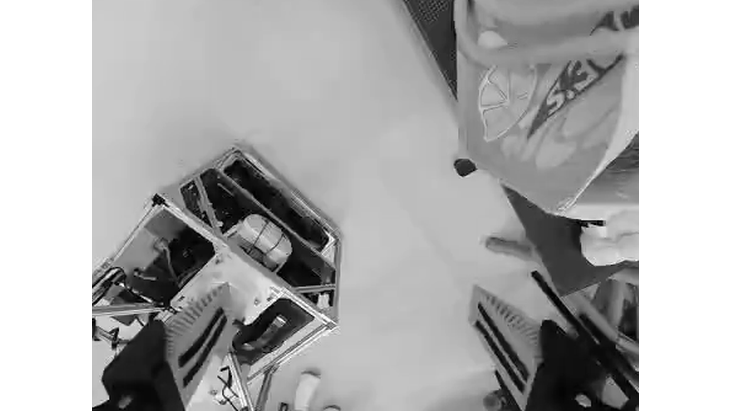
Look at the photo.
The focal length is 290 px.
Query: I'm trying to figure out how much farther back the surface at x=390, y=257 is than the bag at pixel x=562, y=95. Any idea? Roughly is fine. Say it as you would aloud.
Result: One hundred four centimetres.
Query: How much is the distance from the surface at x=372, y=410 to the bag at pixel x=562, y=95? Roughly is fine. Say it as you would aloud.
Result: Two hundred twelve centimetres.
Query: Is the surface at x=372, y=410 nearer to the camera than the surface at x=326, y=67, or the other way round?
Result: The surface at x=326, y=67.
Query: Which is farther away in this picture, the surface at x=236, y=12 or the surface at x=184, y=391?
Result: The surface at x=236, y=12.
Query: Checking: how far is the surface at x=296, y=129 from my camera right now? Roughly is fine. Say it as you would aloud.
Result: One hundred twelve centimetres.
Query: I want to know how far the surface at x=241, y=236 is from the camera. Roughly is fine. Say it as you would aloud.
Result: Seventy-four centimetres.
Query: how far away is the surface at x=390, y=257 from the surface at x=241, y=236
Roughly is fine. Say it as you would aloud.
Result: Seventy-seven centimetres.
